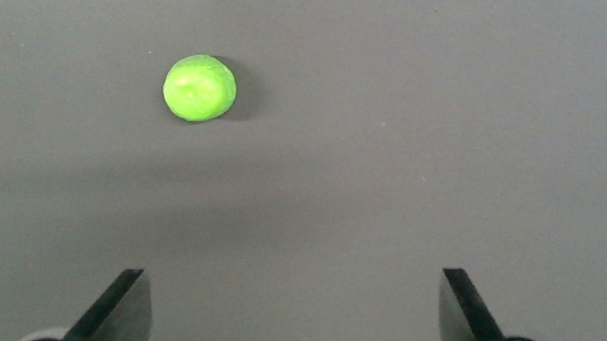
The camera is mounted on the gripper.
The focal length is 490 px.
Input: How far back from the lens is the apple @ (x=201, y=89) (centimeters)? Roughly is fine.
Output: 53 cm
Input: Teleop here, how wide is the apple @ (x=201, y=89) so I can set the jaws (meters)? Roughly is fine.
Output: 0.08 m
